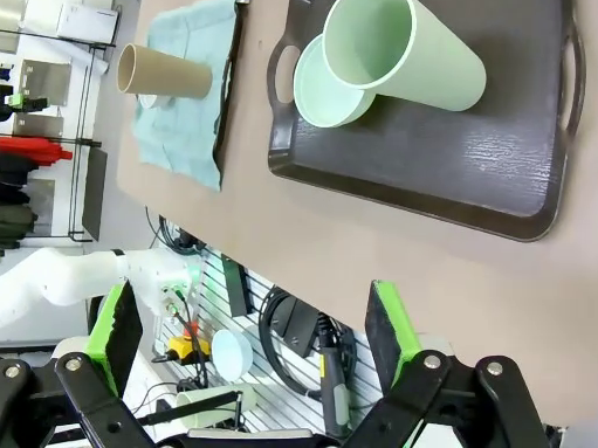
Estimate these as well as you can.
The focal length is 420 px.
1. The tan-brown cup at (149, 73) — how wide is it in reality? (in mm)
Approx. 67 millimeters
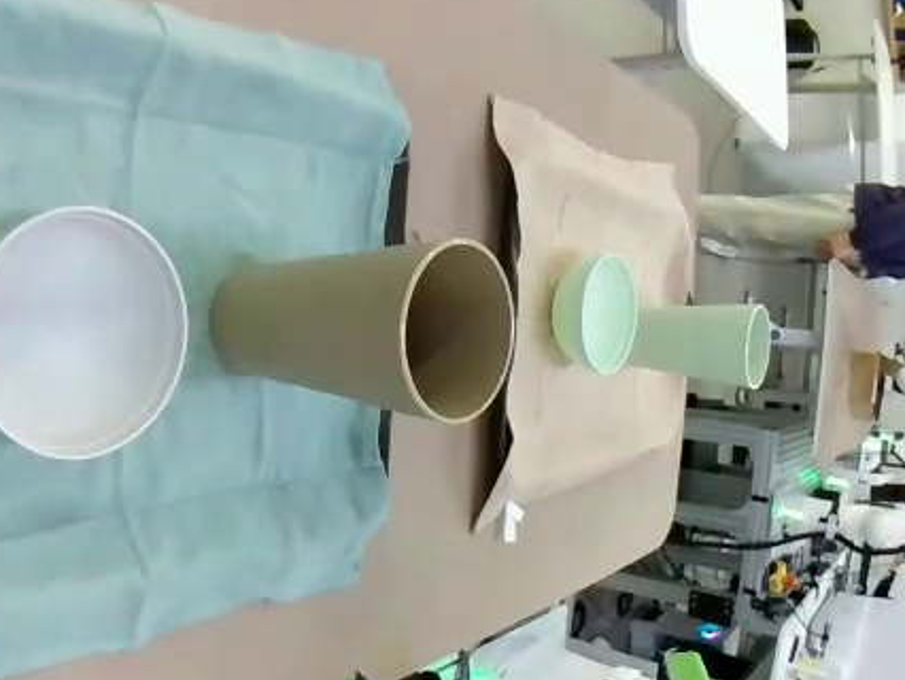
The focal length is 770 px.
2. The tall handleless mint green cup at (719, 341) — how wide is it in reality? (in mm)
Approx. 73 millimeters
